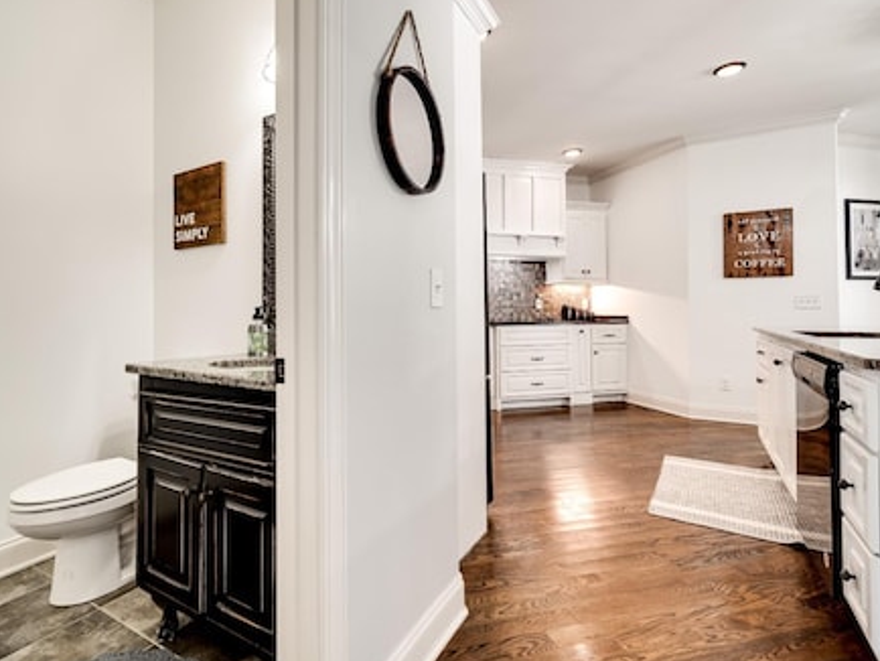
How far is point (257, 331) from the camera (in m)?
2.04
